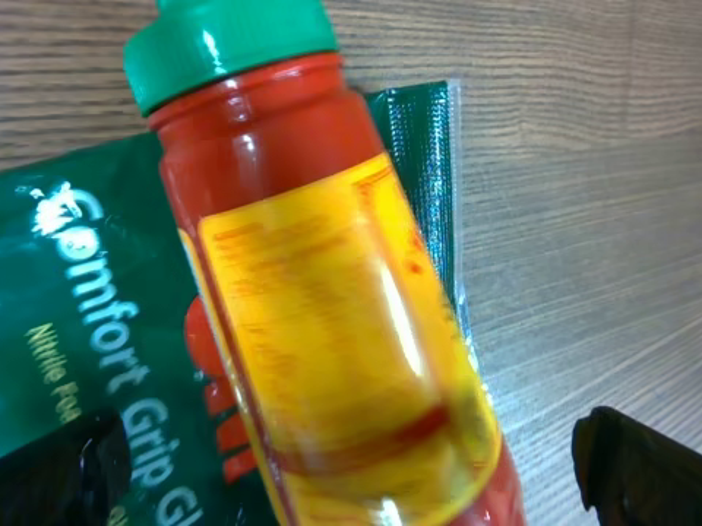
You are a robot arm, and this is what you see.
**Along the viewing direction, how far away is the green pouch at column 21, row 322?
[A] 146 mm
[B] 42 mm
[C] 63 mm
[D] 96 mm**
[D]

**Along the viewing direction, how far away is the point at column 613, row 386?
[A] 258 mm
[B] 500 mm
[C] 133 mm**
[A]

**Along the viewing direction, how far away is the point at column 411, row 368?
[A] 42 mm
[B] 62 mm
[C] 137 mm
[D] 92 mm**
[D]

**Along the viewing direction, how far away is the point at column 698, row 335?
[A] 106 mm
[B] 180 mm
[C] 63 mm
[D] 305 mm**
[D]

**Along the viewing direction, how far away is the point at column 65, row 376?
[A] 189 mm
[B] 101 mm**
[B]

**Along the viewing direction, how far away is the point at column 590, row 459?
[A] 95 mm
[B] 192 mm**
[A]

